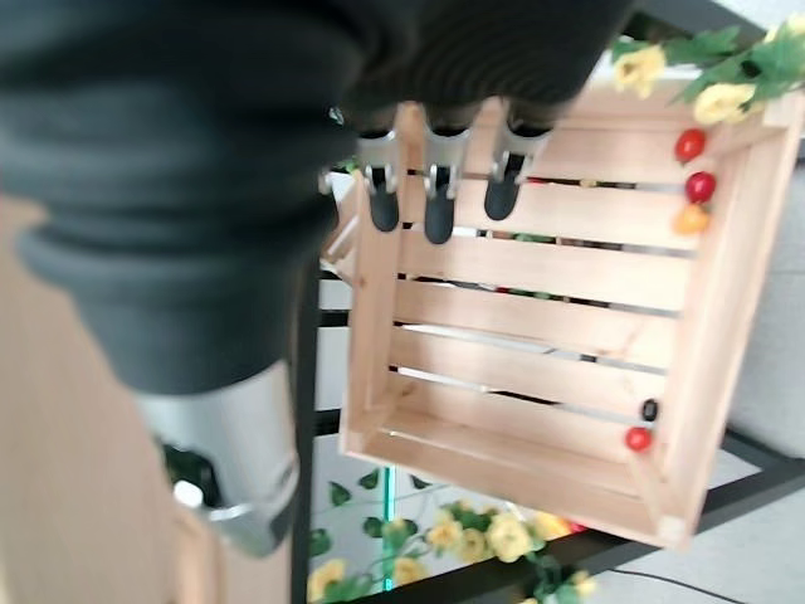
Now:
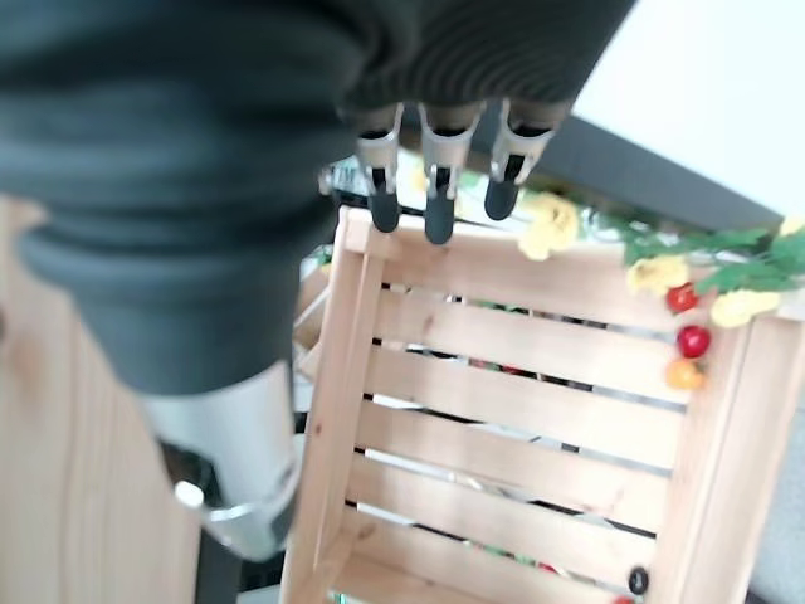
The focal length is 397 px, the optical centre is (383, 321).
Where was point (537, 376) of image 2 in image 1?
[557, 241]
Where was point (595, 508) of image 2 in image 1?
[609, 352]
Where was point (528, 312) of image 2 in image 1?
[545, 181]
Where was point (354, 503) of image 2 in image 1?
[395, 368]
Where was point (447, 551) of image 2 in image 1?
[479, 401]
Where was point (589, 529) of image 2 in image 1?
[604, 370]
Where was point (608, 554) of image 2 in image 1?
[622, 390]
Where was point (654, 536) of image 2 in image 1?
[664, 371]
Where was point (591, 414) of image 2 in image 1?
[605, 271]
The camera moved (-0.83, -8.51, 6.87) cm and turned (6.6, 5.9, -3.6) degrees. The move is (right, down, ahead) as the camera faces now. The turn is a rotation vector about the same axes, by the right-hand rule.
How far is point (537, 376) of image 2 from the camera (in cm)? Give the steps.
Match in image 1: (557, 241)
Lens distortion: small
Without the rotation = (557, 241) rotated by (-6.6, -5.9, 3.6) degrees = (511, 299)
Shift in y = 299 - 376 = -77 px
Pixels from centre = 299 - 321 = -22 px
Depth = (focal length * move down - pixels from centre * move ahead) / shift = (397 * (-8.51) - (-22) * 6.87) / (-77) = (-3378.47 - (-151.14)) / (-77) = -3227.33 / (-77) = 41.9 cm
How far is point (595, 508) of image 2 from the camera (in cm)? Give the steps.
Match in image 1: (609, 352)
Lens distortion: small
Without the rotation = (609, 352) rotated by (-6.6, -5.9, 3.6) degrees = (557, 408)
Shift in y = 408 - 508 = -100 px
Pixels from centre = 408 - 321 = 87 px
Depth = (focal length * move down - pixels from centre * move ahead) / shift = (397 * (-8.51) - 87 * 6.87) / (-100) = (-3378.47 - 597.69) / (-100) = -3976.16 / (-100) = 39.8 cm
